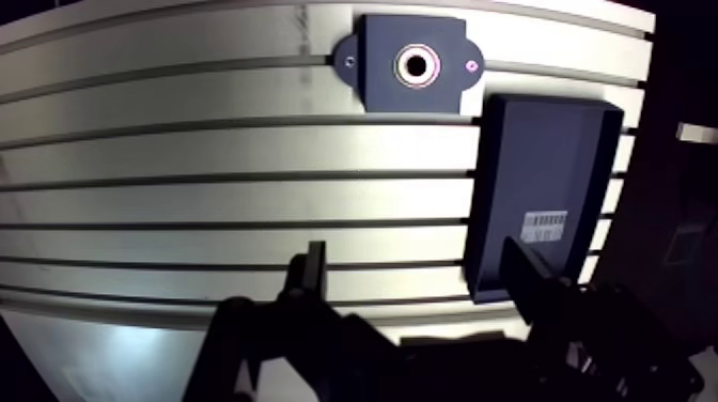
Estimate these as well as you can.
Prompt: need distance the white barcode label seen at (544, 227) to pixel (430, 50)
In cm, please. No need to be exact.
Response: 22 cm

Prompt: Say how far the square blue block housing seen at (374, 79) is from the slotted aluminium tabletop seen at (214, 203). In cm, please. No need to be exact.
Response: 18 cm

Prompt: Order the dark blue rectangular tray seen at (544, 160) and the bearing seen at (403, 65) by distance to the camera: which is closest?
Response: the bearing

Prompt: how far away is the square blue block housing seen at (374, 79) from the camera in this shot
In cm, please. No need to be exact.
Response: 29 cm

